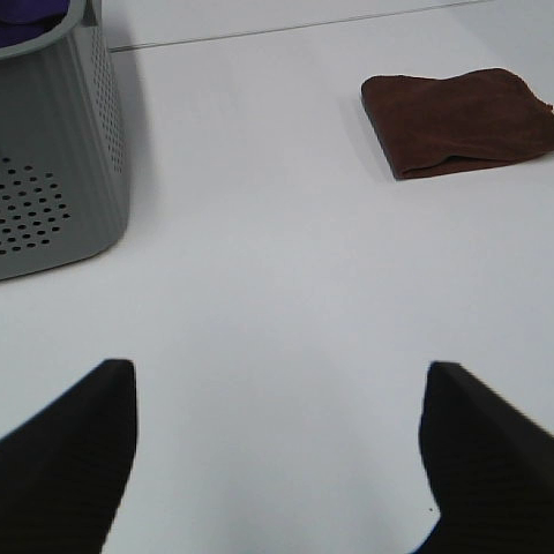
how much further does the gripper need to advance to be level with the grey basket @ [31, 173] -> Approx. 27.4 centimeters.
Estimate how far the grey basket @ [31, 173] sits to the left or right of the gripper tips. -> Around 16.1 centimeters to the left.
